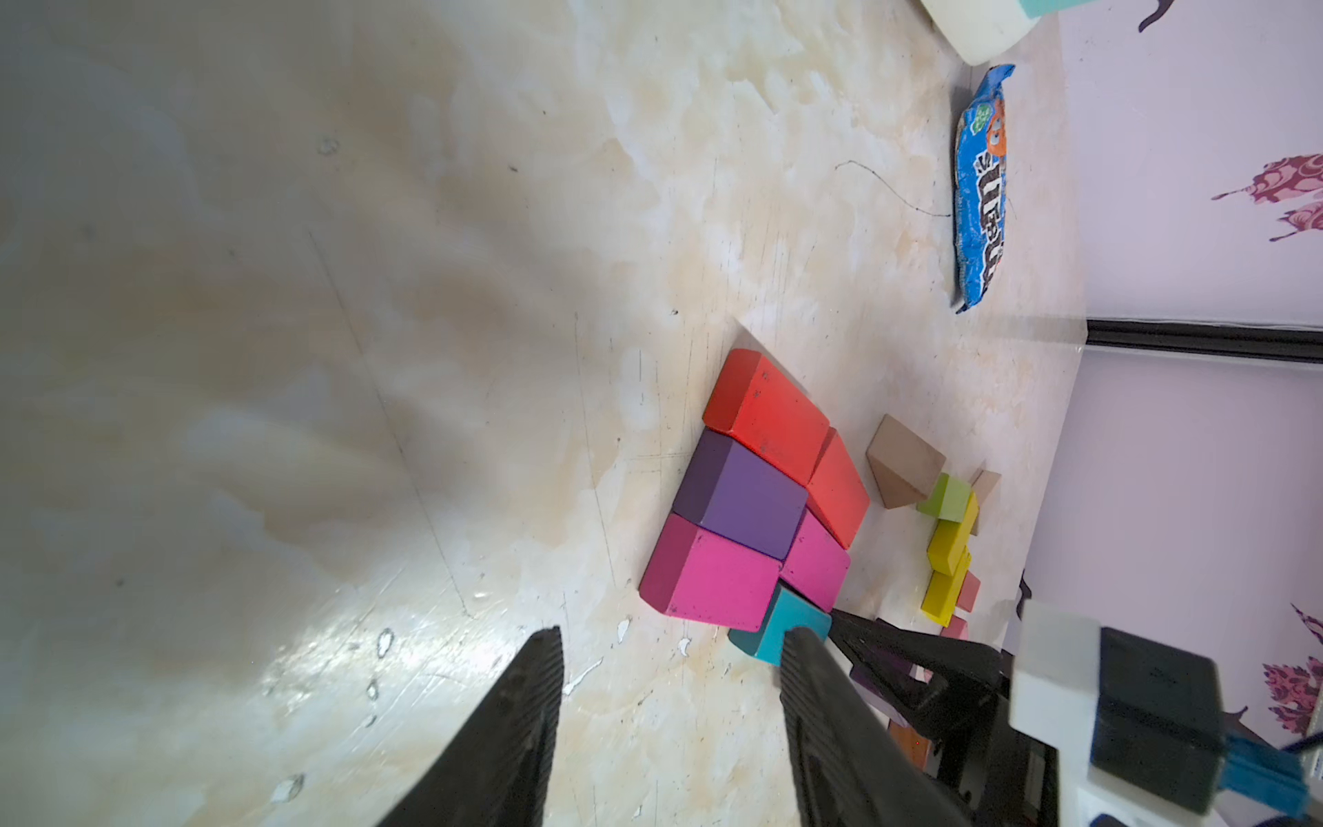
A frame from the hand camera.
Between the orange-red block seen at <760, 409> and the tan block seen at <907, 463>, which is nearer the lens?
the orange-red block
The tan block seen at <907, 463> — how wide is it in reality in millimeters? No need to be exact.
42 mm
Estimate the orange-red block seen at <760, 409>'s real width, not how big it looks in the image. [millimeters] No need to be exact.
29 mm
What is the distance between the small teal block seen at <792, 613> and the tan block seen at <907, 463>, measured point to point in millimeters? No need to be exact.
113 mm
